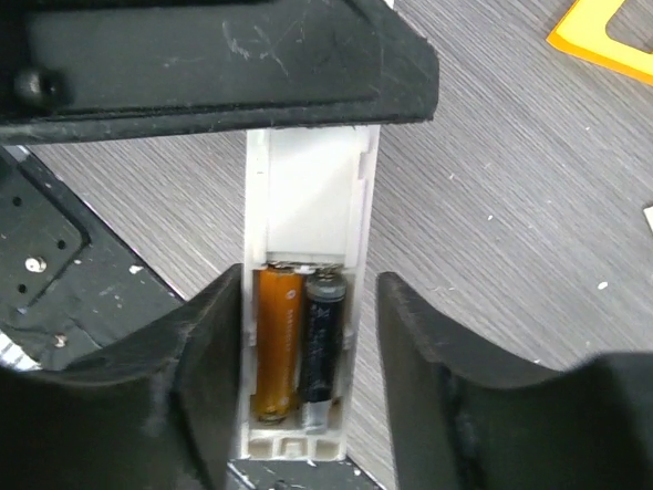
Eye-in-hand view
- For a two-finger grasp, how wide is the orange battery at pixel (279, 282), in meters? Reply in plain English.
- It's about 0.010 m across.
